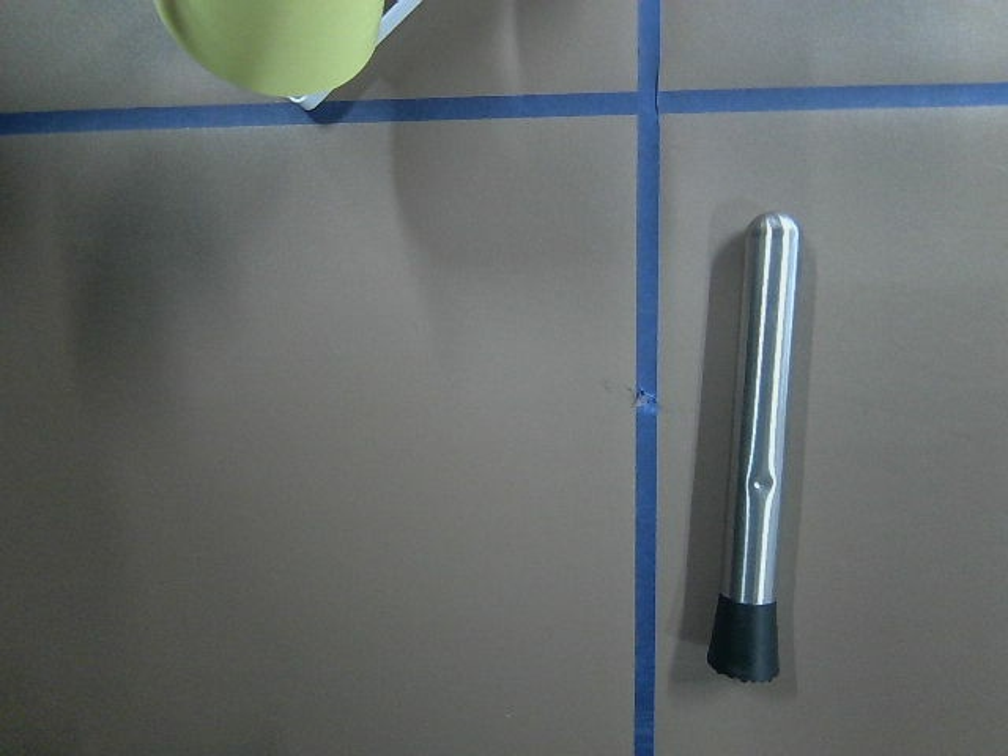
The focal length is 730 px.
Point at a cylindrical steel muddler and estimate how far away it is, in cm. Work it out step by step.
Pixel: (763, 441)
Edge pixels: (742, 680), (765, 214)
Span in pixels = sqrt((765 - 742)^2 + (680 - 214)^2) = 467 px
Actual span: about 20.6 cm
Depth = focal length * actual span / span in pixels = 730 * 20.6 / 467 = 32.2 cm
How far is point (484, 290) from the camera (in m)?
0.34
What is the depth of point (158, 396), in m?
0.35
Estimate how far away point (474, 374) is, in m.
0.34
